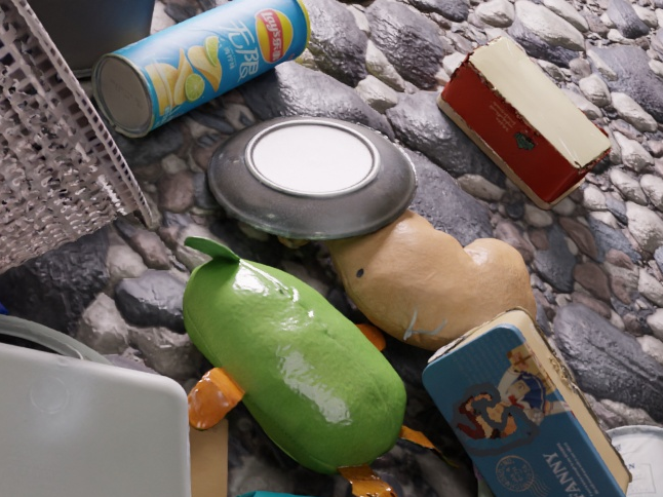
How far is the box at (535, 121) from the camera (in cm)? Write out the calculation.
Edges: (463, 60), (582, 179)
True size ≈ 17.1 cm
Apparent size = √((582 - 463)² + (179 - 60)²) = 168 px
Focal length ≈ 940 px
Distance from the camera = focal length · true size / apparent size = 940 · 17.1 / 168 = 95.7 cm
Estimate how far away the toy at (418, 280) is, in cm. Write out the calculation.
Edges: (351, 303), (515, 249)
True size ≈ 14.4 cm
Apparent size = √((515 - 351)² + (303 - 249)²) = 173 px
Distance from the camera = focal length · true size / apparent size = 940 · 14.4 / 173 = 78.2 cm
